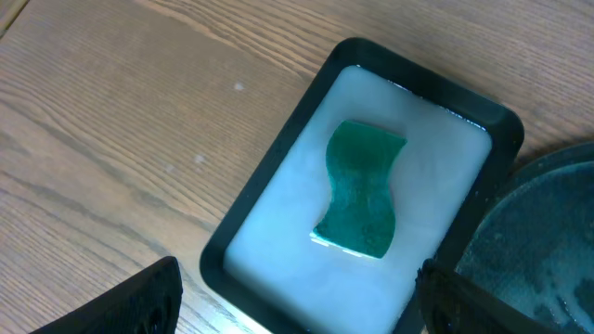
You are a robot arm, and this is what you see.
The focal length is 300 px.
Prompt: Depth estimate for the surface at (158, 288), please. (in centimetres) A rough figure will do.
Response: 8

Prompt: What's the camera depth reading for the surface at (452, 45)? (in centimetres) A rough figure will do.
Response: 32

Prompt: So how far away from us is the surface at (11, 178) in this picture? (in centimetres) A rough figure will do.
Response: 34

Prompt: So is the surface at (329, 26) further from the camera than 20 cm, would you say?
Response: yes

Prompt: Next, the distance between the surface at (411, 75) and the surface at (158, 288). (in centimetres) A rough figure will do.
Response: 28

Prompt: camera to the surface at (573, 118) distance pls
(in centimetres) A rough figure will do.
Response: 29

Prompt: Need to know the nearer one: the surface at (100, 73) or the surface at (411, 75).
Response: surface at (411, 75)

